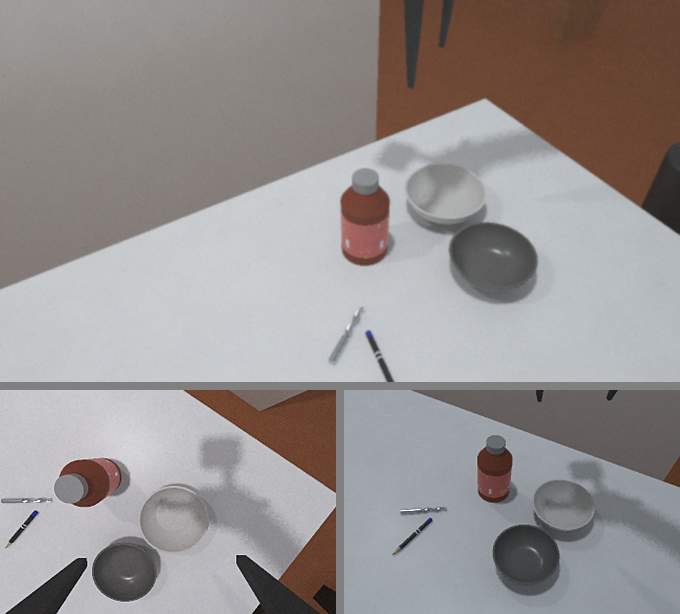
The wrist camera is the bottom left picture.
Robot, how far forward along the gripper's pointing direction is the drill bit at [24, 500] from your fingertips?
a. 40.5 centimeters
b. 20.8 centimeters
b.
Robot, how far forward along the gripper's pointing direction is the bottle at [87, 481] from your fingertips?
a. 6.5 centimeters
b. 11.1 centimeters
b.
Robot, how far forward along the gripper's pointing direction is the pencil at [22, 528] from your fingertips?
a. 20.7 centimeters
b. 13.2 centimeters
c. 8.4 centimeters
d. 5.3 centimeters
a.
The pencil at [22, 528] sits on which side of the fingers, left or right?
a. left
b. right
a.
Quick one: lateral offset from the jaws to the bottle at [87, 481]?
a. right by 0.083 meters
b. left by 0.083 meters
b.
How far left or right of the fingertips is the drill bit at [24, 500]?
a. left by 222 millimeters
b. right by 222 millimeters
a.
